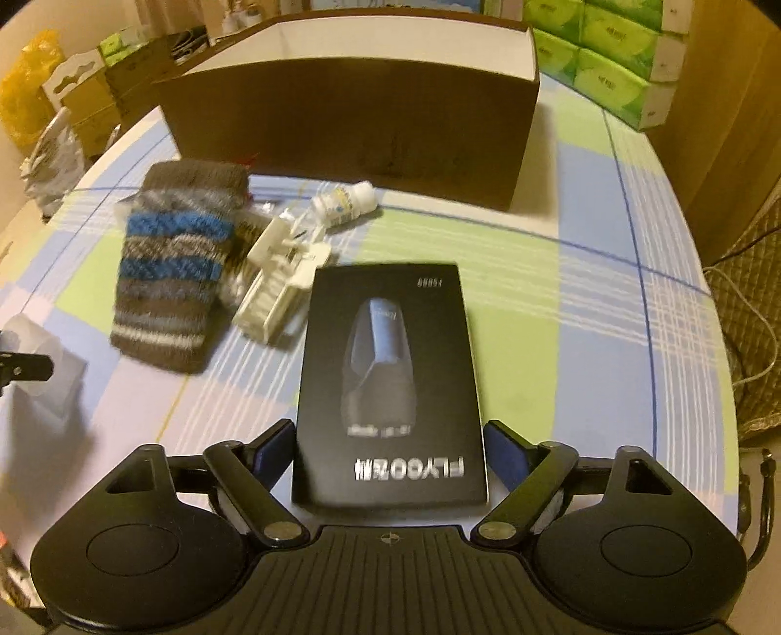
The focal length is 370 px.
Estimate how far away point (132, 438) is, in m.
0.19
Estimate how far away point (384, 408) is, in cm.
13.4
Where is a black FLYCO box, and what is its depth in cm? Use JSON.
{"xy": [389, 431], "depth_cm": 13.0}
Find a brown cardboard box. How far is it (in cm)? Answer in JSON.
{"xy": [316, 95], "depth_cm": 22.7}
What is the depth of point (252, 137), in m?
0.28
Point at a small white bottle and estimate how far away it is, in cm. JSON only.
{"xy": [340, 206], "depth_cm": 26.0}
